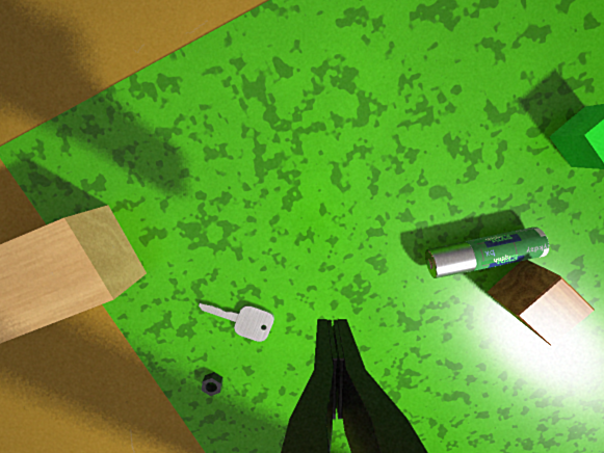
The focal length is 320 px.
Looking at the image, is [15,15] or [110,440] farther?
[110,440]

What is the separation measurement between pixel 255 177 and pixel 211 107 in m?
0.045

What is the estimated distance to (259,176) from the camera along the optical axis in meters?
0.189

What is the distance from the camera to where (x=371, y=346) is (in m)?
0.217

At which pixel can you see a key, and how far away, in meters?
(245, 319), 0.208 meters

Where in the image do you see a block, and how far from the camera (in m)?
(541, 300), 0.174 m

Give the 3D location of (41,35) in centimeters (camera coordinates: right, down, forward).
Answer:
(-14.0, -10.2, 17.3)

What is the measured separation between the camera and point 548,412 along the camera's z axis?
0.753 feet

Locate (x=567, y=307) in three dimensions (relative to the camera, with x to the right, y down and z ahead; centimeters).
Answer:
(14.8, 4.5, 17.5)

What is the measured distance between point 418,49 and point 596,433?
30.4cm

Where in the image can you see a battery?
[487,251]

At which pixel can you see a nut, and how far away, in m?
(211, 388), 0.222 m

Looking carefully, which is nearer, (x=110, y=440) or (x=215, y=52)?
(x=215, y=52)

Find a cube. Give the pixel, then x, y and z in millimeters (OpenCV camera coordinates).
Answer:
(600, 135), at (151, -46, 160)

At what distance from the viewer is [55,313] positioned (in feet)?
0.560

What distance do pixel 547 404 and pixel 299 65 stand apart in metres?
0.288

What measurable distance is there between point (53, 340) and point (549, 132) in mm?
342

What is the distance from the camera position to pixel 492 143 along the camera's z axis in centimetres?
18.4

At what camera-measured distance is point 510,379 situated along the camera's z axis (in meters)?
0.223

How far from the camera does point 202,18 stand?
170 millimetres

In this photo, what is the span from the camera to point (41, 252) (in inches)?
6.40
